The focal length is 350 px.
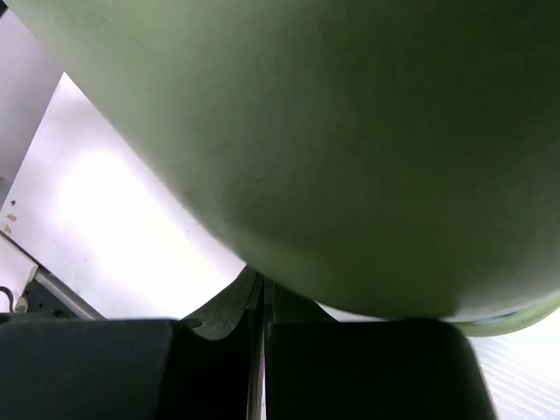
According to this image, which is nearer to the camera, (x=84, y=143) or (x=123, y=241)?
(x=123, y=241)

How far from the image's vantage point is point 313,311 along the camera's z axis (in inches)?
3.23

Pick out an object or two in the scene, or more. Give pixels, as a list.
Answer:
- green shell [350,131]

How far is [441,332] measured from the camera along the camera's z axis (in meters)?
0.03

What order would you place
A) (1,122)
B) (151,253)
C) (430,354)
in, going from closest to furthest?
(430,354)
(151,253)
(1,122)

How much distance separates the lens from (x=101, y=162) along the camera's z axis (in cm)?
44.6

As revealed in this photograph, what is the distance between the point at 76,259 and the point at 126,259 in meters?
0.09

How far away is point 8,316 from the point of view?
352 mm

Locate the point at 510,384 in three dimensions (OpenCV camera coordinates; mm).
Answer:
(134, 100, 200)

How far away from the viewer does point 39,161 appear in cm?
52.4

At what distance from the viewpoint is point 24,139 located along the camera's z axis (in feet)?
1.93

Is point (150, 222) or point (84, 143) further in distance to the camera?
point (84, 143)

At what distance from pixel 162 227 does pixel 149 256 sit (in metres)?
0.03

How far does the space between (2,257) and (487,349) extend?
60.8 centimetres

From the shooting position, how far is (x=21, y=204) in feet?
1.71

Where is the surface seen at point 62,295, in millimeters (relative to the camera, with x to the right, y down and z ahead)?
(-265, 100, 414)

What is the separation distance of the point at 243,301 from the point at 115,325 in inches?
2.23

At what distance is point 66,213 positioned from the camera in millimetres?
457
